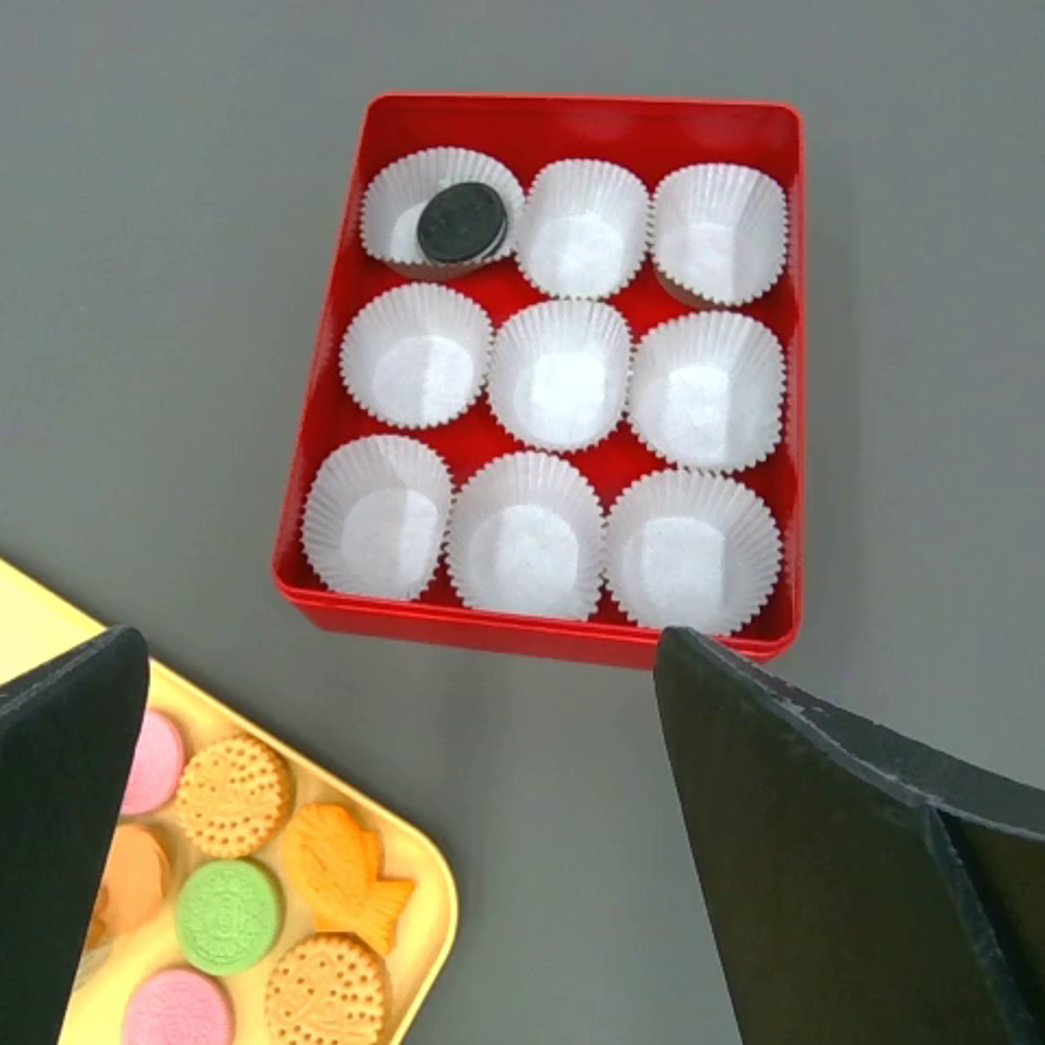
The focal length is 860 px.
Q1. Distance between the red box located at (x=654, y=136) and the orange cookie located at (x=234, y=793) please
A1. 35.8 cm

Q2. How wide is the orange cookie located at (x=234, y=793) from the gripper's point of view?
A2. 4.6 cm

Q3. Grasp planning: width of the green cookie located at (x=229, y=913)?
A3. 4.3 cm

Q4. Can you tell how far the red box located at (x=654, y=136) is from the camera?
A4. 40.8 cm

Q5. depth from camera for the green cookie located at (x=229, y=913)
A5. 34.2 cm

Q6. How far into the scene is the orange cookie located at (x=234, y=793), counting from the camera?
A6. 35.1 cm

